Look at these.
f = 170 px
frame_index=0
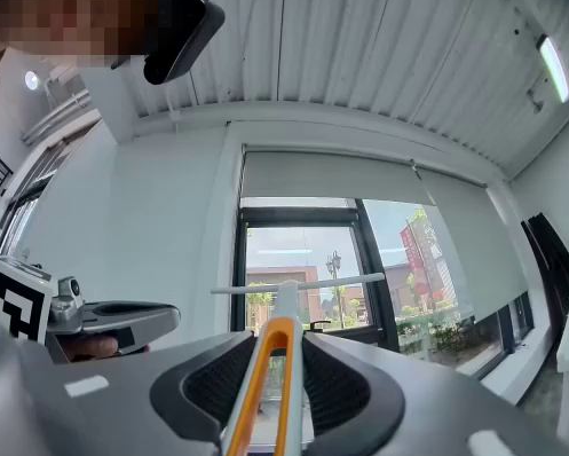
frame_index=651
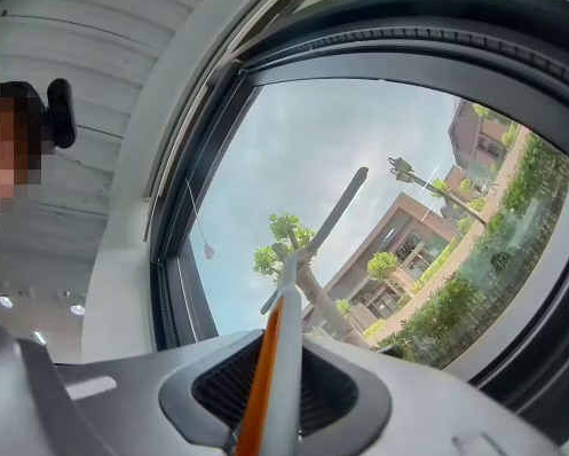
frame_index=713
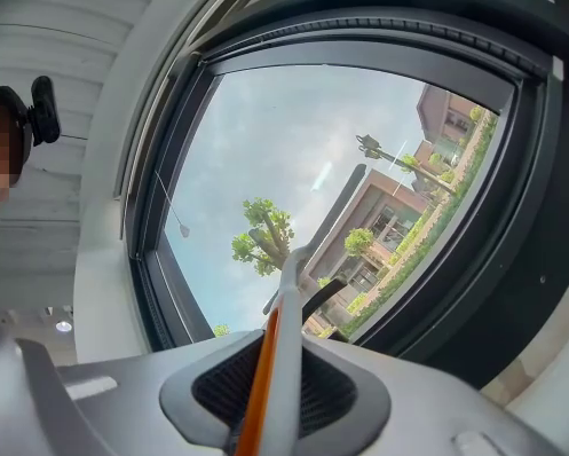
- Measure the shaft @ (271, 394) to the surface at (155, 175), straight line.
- Estimated: 27.5 inches.
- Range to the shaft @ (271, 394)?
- Close to 2.2 inches.
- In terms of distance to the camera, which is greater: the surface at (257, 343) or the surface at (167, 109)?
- Farther: the surface at (167, 109)
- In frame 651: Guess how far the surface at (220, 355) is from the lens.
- The surface at (220, 355) sits about 2.5 inches away.
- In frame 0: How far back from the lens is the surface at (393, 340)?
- Depth: 32.5 inches.
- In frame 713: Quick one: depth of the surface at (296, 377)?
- It's 2.5 inches away.
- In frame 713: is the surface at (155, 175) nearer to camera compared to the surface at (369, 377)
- No.
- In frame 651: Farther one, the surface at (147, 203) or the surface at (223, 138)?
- The surface at (147, 203) is the farther one.
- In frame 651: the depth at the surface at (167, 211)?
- It's roughly 23.2 inches from the lens.
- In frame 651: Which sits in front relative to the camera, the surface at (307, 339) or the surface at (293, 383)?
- The surface at (293, 383) is closer.
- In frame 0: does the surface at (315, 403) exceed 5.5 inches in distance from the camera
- No.
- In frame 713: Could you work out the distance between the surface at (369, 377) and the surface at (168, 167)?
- Best guess: 28.2 inches.
